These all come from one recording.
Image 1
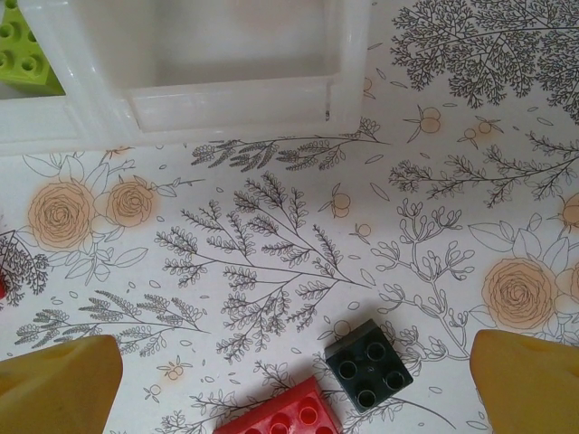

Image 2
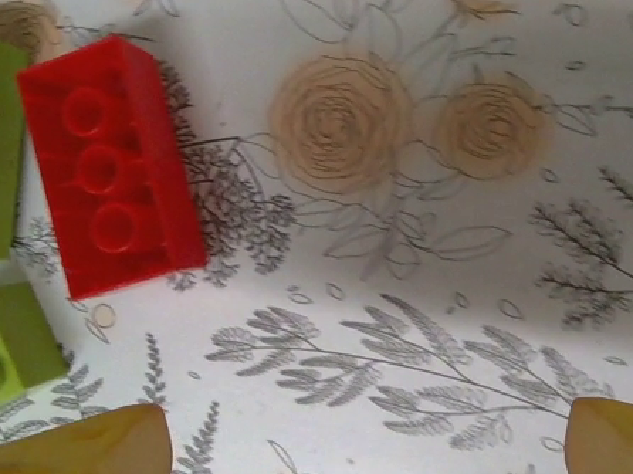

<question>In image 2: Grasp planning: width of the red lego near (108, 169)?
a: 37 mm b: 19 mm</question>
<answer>a: 37 mm</answer>
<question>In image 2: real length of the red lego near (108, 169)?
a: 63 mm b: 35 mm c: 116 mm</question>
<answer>a: 63 mm</answer>
